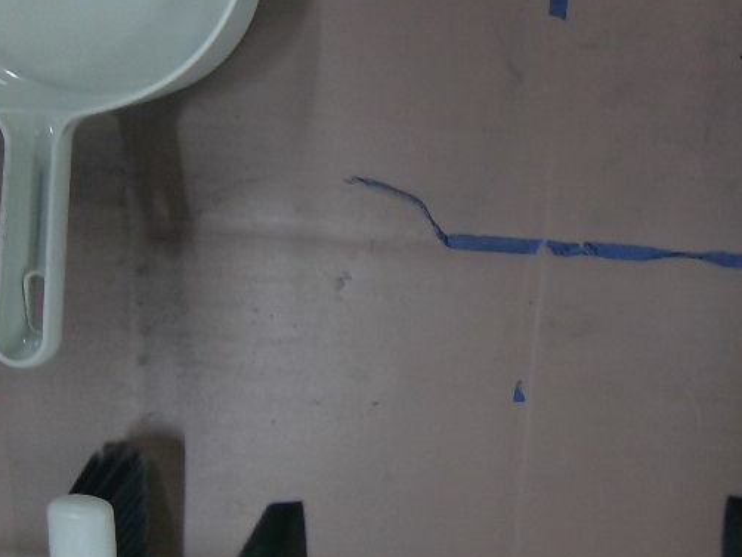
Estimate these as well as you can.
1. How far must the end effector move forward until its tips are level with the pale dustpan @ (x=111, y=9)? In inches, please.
10.2 in.
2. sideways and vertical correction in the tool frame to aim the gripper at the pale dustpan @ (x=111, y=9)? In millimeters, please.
Left 216 mm, then up 181 mm.
